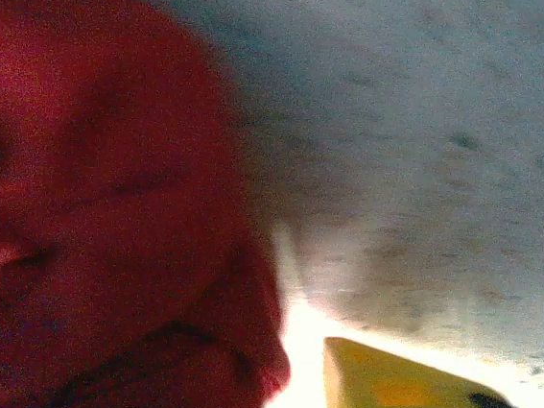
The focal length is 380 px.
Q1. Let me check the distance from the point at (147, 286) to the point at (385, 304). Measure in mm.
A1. 52 mm

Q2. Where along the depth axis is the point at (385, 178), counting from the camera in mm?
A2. 64 mm

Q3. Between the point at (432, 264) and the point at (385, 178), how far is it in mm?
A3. 21 mm

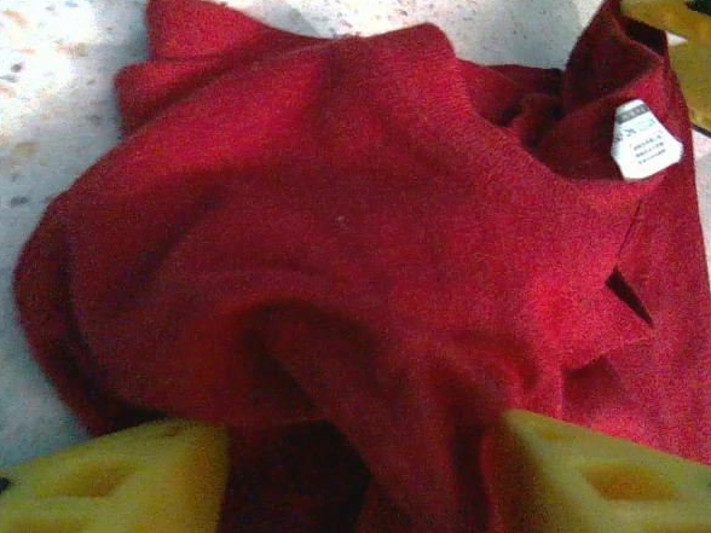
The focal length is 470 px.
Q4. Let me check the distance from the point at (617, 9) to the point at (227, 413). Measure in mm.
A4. 192 mm

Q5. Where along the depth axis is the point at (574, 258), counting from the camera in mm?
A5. 109 mm

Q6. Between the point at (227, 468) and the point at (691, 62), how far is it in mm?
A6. 256 mm

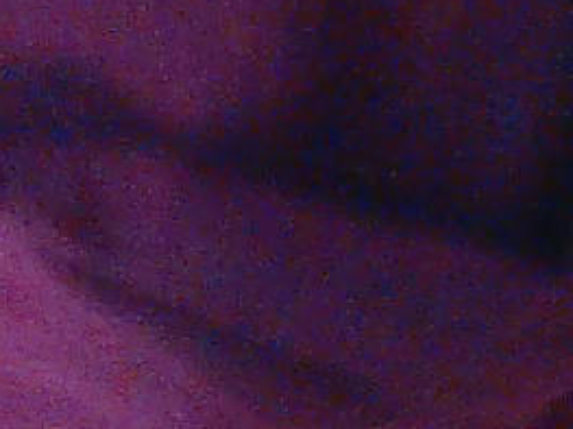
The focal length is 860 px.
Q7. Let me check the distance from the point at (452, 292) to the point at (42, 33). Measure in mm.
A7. 56 mm

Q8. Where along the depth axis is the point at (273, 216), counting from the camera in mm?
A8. 101 mm

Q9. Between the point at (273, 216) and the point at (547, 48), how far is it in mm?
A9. 36 mm

